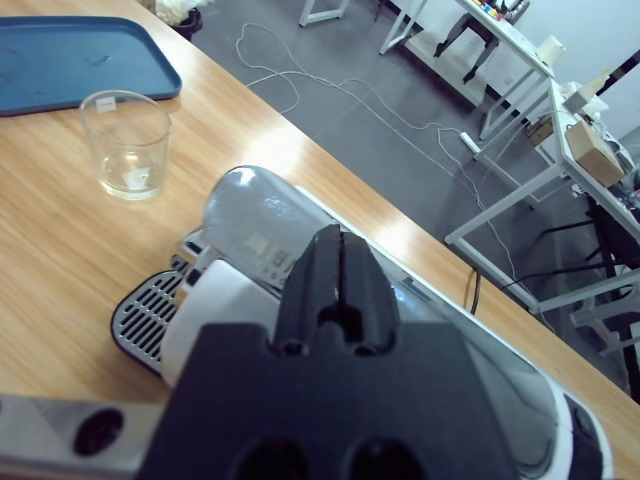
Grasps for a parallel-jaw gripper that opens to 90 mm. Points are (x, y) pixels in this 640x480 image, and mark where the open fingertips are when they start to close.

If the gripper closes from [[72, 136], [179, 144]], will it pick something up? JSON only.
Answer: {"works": true}

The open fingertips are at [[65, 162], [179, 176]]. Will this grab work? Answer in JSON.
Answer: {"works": false, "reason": "slips"}

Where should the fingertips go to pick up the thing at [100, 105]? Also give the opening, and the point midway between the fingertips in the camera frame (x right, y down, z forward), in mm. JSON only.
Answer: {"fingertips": [[70, 137], [180, 146]], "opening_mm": 90, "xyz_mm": [-192, -109, 284]}

